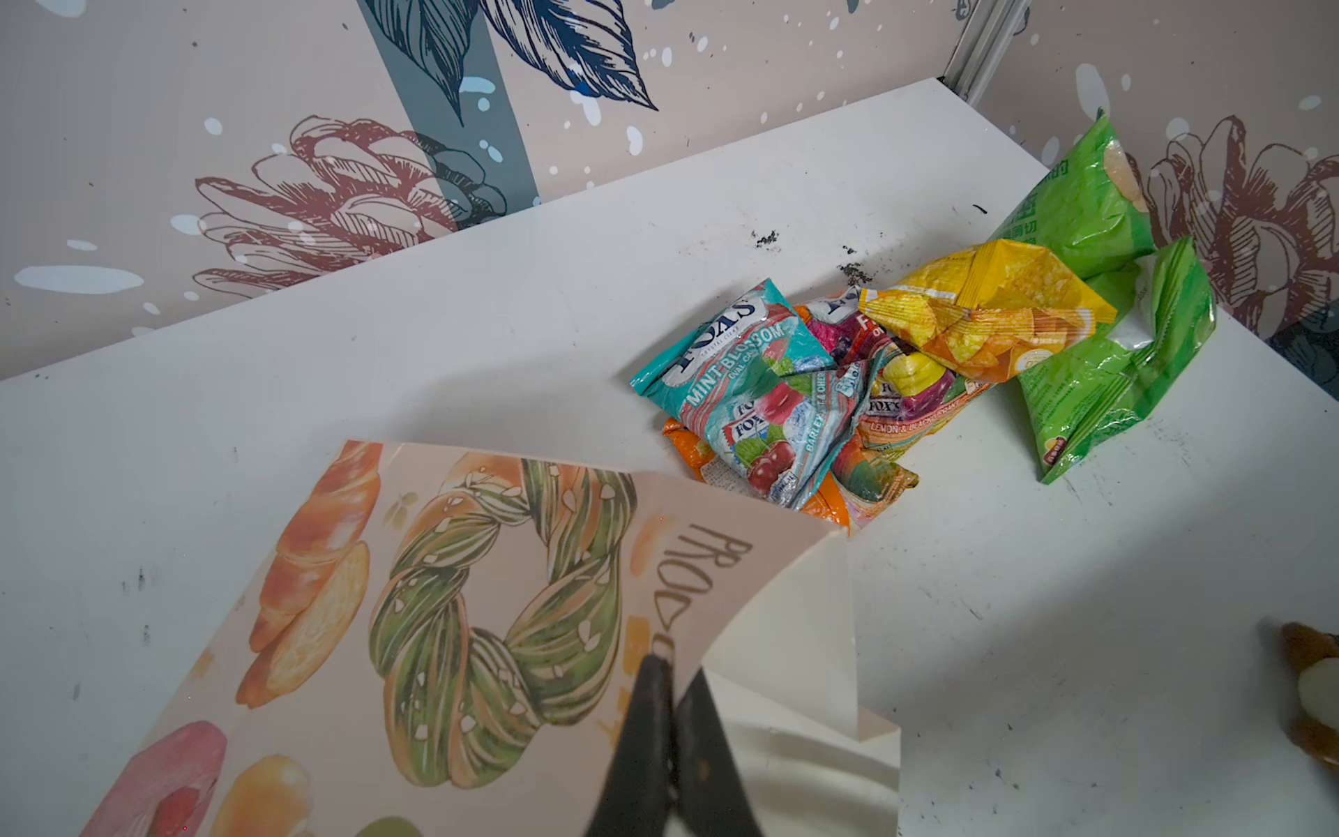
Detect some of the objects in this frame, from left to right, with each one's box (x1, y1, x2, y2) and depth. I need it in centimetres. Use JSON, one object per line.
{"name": "teal candy bag", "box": [631, 280, 866, 508], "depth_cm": 31.9}
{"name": "orange candy bag", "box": [663, 418, 918, 535], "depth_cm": 29.8}
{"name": "yellow snack bag", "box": [859, 240, 1117, 383], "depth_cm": 28.7}
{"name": "green snack bag", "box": [991, 114, 1155, 280], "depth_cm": 30.7}
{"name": "green snack bag", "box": [1018, 236, 1216, 484], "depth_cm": 32.4}

